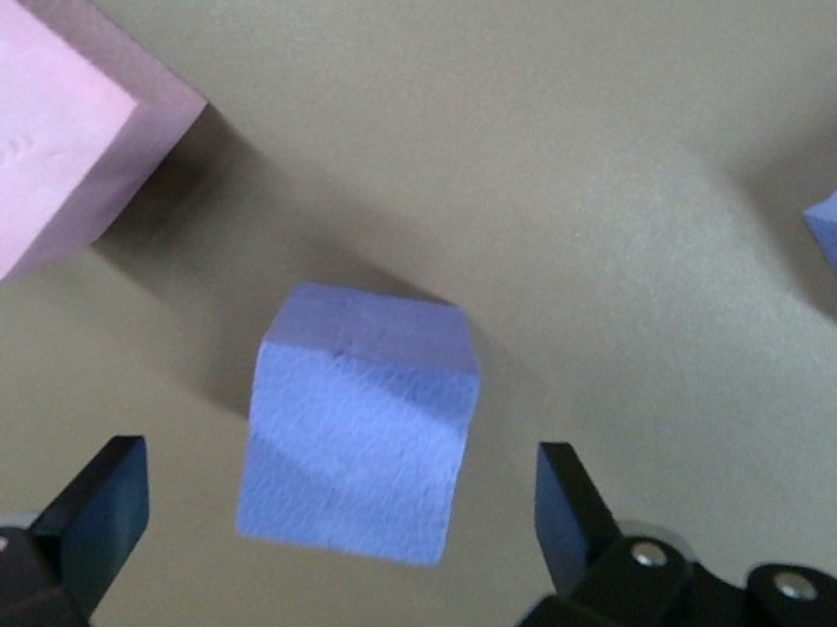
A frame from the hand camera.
Measured against the pink block at (5, 115), the purple block at (366, 380) falls to the right in the image.
The vertical direction in the picture that takes the purple block at (366, 380) to the pink block at (5, 115) is up.
